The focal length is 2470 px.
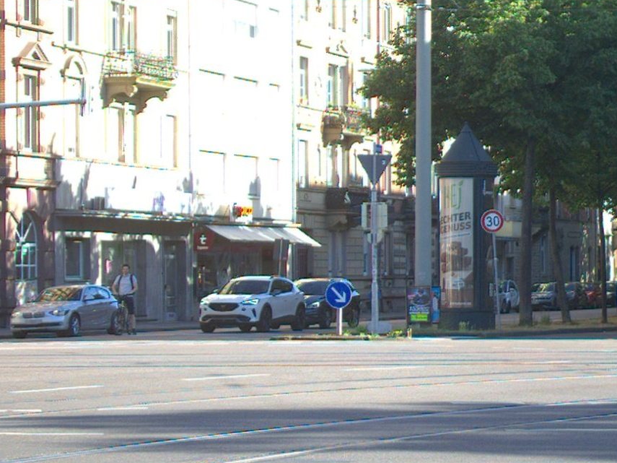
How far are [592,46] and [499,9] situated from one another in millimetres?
2948

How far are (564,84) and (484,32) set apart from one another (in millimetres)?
4402

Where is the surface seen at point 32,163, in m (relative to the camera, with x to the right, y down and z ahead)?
(-8.21, -2.01, 74.17)

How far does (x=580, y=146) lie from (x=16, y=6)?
1735 cm

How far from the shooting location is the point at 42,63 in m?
74.8

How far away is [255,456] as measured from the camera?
690 inches

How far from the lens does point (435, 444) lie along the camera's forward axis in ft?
61.2

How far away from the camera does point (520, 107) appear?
67615 mm

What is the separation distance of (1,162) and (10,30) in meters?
3.96

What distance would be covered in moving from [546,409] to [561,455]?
17.1ft

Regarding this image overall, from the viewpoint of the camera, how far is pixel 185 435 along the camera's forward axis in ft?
64.4

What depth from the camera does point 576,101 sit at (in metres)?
68.3

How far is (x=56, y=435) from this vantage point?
19607mm

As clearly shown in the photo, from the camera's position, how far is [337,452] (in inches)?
705

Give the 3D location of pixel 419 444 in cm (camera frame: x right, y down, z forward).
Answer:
(84, 160, 1868)

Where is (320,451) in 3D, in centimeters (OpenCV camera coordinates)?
(9, 158, 1783)

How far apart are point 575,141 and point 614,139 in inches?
58.4

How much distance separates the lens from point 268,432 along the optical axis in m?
19.8
